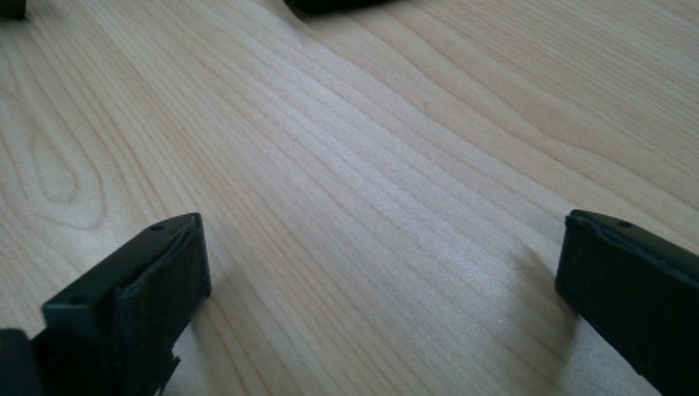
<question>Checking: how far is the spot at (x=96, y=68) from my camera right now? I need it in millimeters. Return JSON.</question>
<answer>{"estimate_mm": 133}</answer>
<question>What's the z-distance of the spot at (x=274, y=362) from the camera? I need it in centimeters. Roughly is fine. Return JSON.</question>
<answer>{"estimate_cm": 9}</answer>
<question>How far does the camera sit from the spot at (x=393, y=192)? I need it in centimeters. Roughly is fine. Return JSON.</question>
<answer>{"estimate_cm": 11}</answer>
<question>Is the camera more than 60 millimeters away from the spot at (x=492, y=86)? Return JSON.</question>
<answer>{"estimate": true}</answer>
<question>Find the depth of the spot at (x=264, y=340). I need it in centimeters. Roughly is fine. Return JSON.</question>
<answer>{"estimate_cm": 9}</answer>
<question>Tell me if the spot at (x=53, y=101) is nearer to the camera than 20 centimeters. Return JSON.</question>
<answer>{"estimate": true}</answer>
